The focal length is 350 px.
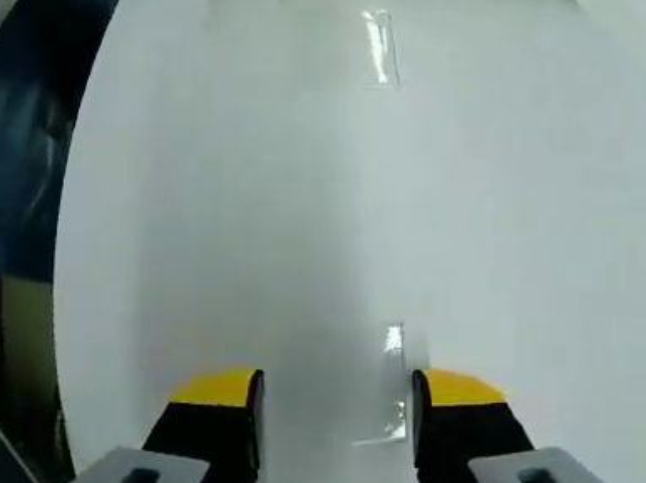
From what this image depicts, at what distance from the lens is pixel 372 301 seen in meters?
0.128

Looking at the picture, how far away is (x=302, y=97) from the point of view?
142mm

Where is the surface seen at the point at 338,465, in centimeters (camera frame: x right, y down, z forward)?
(0.6, 8.8, 11.8)

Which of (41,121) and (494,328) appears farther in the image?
(41,121)

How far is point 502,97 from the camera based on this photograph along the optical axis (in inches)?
5.54

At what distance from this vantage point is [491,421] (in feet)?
0.241

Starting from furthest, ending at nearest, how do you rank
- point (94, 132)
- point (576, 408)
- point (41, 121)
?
point (41, 121)
point (94, 132)
point (576, 408)

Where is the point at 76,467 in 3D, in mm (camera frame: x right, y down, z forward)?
(-123, 117, 117)

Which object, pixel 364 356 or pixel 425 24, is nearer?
pixel 364 356

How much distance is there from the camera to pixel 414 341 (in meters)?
0.125

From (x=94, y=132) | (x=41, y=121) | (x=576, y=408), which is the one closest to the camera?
(x=576, y=408)

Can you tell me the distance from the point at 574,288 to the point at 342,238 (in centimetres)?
10.6

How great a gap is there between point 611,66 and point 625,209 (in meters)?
0.099

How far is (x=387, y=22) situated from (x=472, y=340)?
0.151 meters

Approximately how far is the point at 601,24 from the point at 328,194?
232 mm

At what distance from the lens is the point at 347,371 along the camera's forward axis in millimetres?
124

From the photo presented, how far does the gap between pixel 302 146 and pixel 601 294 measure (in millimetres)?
152

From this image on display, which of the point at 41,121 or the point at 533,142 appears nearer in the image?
the point at 533,142

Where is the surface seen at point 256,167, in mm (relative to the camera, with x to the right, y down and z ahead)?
(-27, -29, 138)

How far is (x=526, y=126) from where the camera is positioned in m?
0.138

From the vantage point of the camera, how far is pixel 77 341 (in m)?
0.128

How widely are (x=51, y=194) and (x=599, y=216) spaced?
37.8 centimetres

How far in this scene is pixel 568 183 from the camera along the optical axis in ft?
0.438
